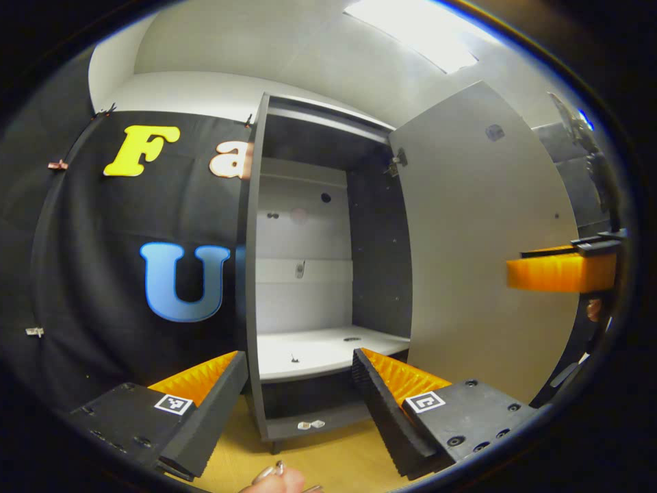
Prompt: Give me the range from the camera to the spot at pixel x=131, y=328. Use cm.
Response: Looks like 46 cm.

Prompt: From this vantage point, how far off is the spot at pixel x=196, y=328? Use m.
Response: Around 0.60 m.

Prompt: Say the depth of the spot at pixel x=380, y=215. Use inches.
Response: 24 in.

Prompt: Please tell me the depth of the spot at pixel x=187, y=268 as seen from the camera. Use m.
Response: About 0.62 m.

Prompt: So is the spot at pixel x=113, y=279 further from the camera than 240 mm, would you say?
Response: yep

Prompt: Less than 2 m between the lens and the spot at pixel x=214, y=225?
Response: yep

